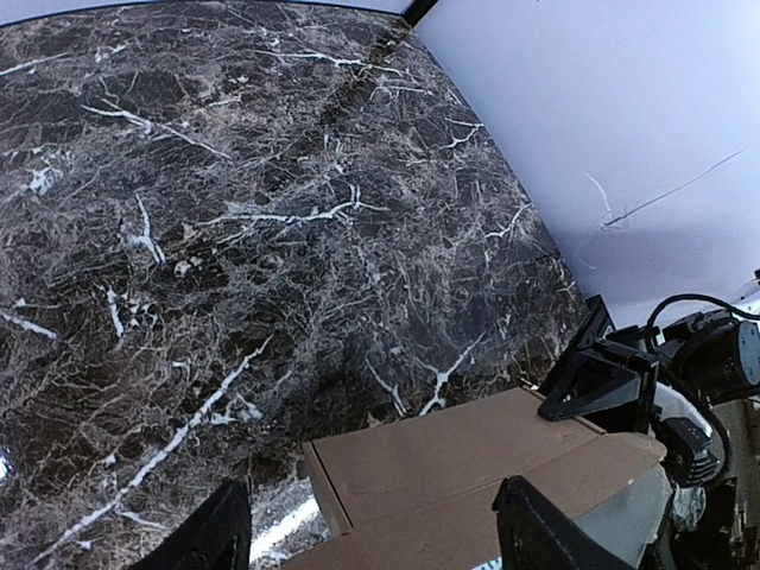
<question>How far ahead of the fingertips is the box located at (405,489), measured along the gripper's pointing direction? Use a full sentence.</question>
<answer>In the gripper's forward direction, the gap from the tips to the box located at (405,489) measures 2.9 in.</answer>
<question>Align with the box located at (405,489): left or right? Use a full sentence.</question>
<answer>Relative to my fingers, the box located at (405,489) is on my right.</answer>
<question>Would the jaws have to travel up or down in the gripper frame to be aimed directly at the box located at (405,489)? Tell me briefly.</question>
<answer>You'd move down.</answer>
